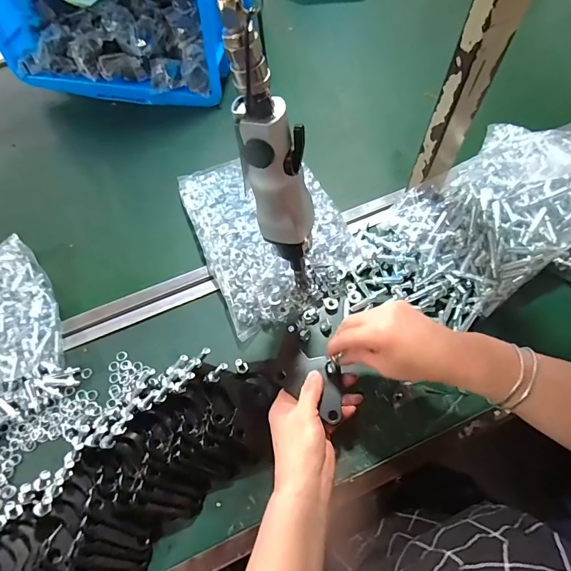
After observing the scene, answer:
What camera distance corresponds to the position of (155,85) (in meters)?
0.665

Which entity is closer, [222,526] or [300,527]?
[300,527]

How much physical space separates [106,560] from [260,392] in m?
0.211

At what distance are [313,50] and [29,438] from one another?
76.8 cm

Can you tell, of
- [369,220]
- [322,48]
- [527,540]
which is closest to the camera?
[527,540]

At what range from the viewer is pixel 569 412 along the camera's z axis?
13.76 inches

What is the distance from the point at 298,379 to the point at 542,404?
0.764 ft

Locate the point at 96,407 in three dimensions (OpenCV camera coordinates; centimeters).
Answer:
(-21.9, 14.1, 44.2)

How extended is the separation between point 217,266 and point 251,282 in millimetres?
51

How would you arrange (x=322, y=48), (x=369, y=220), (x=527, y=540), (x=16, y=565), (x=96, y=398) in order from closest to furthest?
(x=527, y=540) < (x=16, y=565) < (x=96, y=398) < (x=369, y=220) < (x=322, y=48)

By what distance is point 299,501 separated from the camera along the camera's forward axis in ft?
1.087

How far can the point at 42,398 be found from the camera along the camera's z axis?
0.441 m

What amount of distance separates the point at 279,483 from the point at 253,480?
0.240 feet

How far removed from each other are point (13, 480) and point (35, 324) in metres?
0.173

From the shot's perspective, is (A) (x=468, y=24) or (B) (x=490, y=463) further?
(B) (x=490, y=463)

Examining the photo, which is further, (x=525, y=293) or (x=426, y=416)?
(x=525, y=293)

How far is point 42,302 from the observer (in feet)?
1.619

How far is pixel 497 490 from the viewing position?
531mm

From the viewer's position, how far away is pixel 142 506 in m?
0.362

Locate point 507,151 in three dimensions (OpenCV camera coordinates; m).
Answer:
(0.291, -0.175, 0.499)

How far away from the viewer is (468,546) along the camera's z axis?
261 mm

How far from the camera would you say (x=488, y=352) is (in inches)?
13.38

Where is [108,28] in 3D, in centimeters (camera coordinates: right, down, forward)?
(-29.8, -43.3, 64.1)
